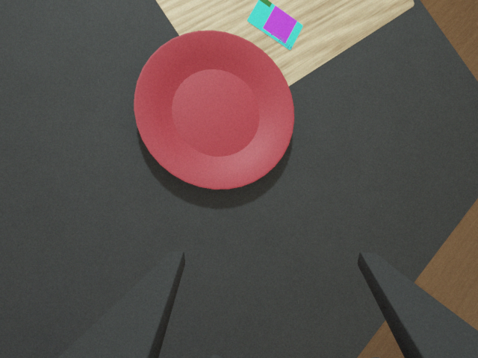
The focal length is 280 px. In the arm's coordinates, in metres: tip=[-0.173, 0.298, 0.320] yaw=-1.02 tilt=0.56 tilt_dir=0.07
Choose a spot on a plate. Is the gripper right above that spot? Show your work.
Plate: at (213, 110)
Where the gripper would land: (196, 216)
Error right in the picture ≈ 0.023 m
Error up in the picture ≈ 0.162 m
Picture right, in the arm's axes = (cos(yaw), sin(yaw)) = (cos(-1.02), sin(-1.02)) = (0.523, -0.852)
Picture up, in the arm's axes = (-sin(yaw), cos(yaw)) = (0.852, 0.523)
Move = error right × picture right + error up × picture up = 0.023 × (0.523, -0.852) + 0.162 × (0.852, 0.523) = (0.150, 0.065) m
Goal = tip + move = (-0.173, 0.298) + (0.150, 0.065) = (-0.023, 0.363) m
Distance to move = √(0.150² + 0.065²) = 0.163 m
Lined up (within 0.02 m)? 0.163 ≥ 0.02, so no
